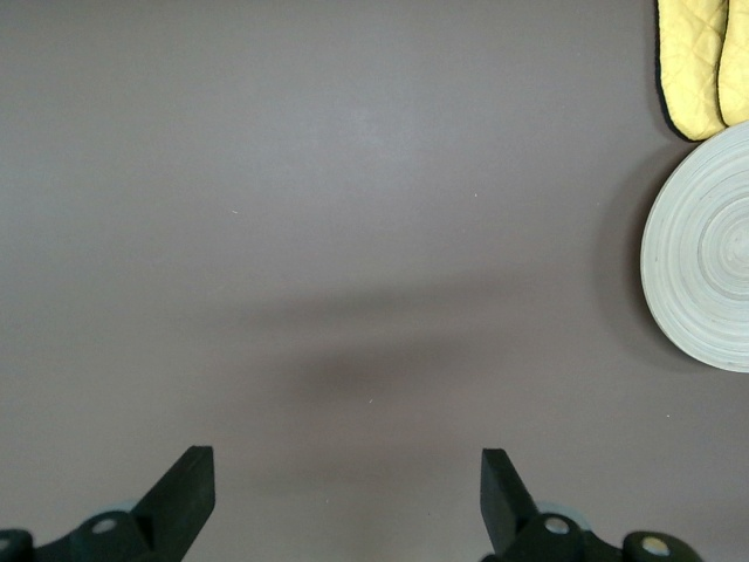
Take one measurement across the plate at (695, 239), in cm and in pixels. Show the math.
Actual span ≈ 24.1 cm
Edges: (694, 151), (694, 357)
Span in the image = 357 − 151 = 206 px
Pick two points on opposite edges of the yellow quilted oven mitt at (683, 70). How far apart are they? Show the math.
Actual span ≈ 6.0 cm
Edges: (660, 70), (717, 70)
Span in the image = 717 − 660 = 57 px
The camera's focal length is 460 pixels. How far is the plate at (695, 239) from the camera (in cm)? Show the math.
Depth = focal length × actual span ÷ span in the image = 460 × 24.1 ÷ 206 = 53.8 cm
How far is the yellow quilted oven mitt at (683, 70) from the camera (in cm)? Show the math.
Depth = focal length × actual span ÷ span in the image = 460 × 6.0 ÷ 57 = 48.4 cm
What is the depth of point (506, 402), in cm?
57.5
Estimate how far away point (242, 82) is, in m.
0.501
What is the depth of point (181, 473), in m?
0.129
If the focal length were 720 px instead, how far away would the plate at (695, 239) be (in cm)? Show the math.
Depth = focal length × actual span ÷ span in the image = 720 × 24.1 ÷ 206 = 84.2 cm
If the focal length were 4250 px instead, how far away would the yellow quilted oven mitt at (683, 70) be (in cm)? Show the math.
Depth = focal length × actual span ÷ span in the image = 4250 × 6.0 ÷ 57 = 447.4 cm
